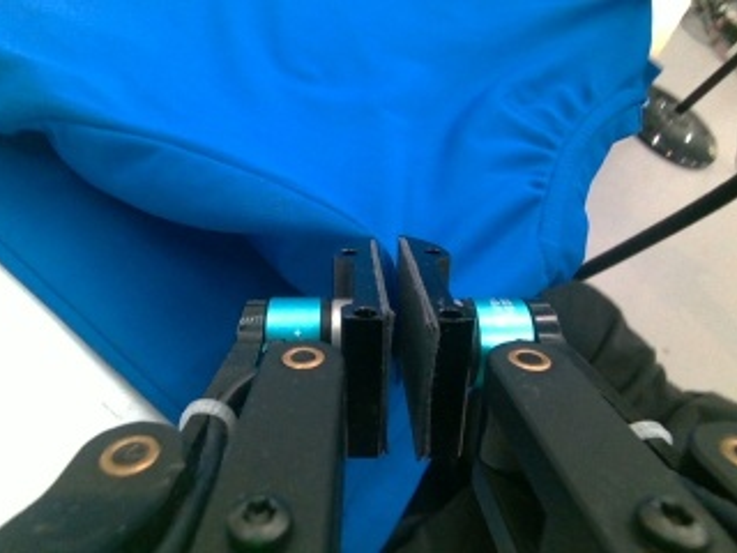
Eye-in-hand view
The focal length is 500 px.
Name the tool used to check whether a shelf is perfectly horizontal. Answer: A spirit level
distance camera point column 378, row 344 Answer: 0.085 m
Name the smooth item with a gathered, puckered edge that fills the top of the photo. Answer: It is a piece of fabric that looks like a garment.
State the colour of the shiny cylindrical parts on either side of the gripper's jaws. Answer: They are a bright turquoise blue.
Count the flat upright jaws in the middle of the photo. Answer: There are two jaws.
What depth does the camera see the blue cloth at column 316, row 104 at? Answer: 0.189 m
